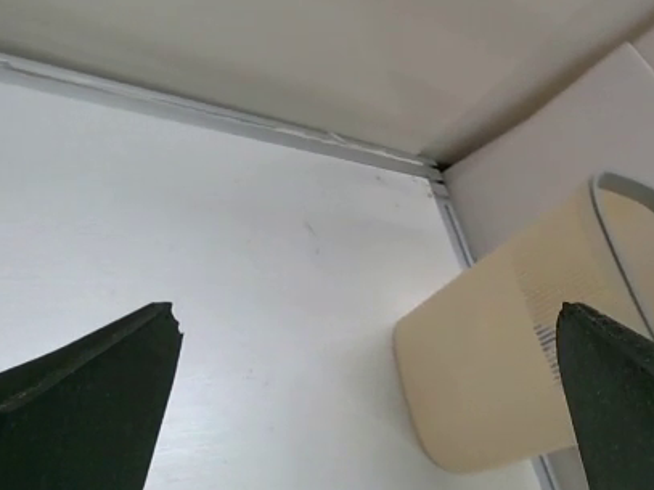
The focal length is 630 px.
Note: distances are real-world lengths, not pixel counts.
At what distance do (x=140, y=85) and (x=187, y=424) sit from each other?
38.3 centimetres

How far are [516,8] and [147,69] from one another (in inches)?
17.37

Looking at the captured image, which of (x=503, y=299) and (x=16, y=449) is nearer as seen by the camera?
(x=16, y=449)

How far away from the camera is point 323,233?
756 millimetres

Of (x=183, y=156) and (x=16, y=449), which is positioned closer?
(x=16, y=449)

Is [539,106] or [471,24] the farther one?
[539,106]

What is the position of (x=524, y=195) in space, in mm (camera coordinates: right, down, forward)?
(301, -76, 934)

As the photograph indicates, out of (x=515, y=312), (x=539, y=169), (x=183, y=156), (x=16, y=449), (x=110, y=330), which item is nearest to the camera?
(x=16, y=449)

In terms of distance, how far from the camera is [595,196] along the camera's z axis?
0.53 meters

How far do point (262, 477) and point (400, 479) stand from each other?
0.16m

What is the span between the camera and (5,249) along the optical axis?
524 millimetres

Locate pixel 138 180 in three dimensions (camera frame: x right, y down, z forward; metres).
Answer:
(-0.182, -0.063, 0.636)

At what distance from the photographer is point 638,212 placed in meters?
0.67

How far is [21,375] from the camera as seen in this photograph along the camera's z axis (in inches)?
4.11

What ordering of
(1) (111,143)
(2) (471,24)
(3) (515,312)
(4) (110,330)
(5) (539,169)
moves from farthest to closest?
1. (5) (539,169)
2. (2) (471,24)
3. (1) (111,143)
4. (3) (515,312)
5. (4) (110,330)

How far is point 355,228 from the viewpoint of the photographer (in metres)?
0.80

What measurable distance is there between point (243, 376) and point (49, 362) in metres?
0.49

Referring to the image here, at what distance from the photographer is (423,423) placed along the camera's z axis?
67.9cm

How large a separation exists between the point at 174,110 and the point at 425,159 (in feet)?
1.44

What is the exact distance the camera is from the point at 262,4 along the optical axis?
0.66m

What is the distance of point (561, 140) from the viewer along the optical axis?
2.963 ft

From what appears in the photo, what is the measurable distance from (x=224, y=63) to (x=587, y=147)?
518mm

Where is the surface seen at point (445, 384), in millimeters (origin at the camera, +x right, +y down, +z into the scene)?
(126, 147, 652)
